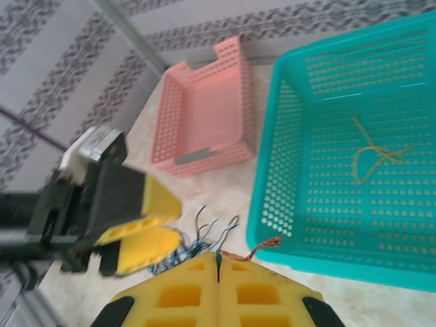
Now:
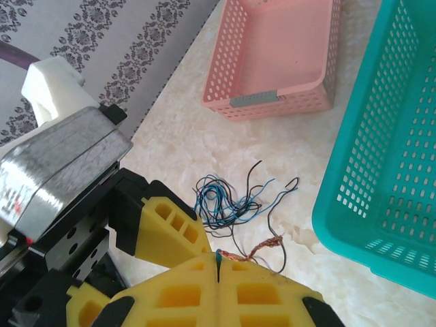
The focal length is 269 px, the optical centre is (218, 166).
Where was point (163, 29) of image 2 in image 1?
[110, 107]
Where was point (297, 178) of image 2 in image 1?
[237, 216]
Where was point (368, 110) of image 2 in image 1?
[275, 153]
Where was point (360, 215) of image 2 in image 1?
[286, 234]
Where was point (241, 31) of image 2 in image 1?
[178, 105]
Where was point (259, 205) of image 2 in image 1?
[209, 244]
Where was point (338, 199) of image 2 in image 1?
[263, 222]
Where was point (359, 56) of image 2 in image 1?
hidden
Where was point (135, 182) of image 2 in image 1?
moved
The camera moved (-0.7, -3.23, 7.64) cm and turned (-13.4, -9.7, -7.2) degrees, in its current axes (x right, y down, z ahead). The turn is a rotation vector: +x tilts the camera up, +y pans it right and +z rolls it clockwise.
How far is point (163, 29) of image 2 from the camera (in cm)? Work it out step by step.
In image 1: (110, 107)
Lens distortion: small
With the camera's turn undone = (110, 107) rotated by (13.4, 9.7, 7.2) degrees = (165, 30)
Parallax in x = 165 - 163 = 2 px, too small to triangulate
Depth: about 70.1 cm
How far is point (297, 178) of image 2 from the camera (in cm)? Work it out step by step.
In image 1: (237, 216)
Lens distortion: small
With the camera's turn undone = (237, 216) rotated by (13.4, 9.7, 7.2) degrees = (281, 158)
Parallax in y = 158 - 178 = -20 px
Pixels from centre = 158 - 166 = -8 px
Depth = (focal length * move down - pixels from centre * move ahead) / parallax = (269 * (-3.23) - (-8) * 7.64) / (-20) = (-868.87 - (-61.12)) / (-20) = -807.75 / (-20) = 40.4 cm
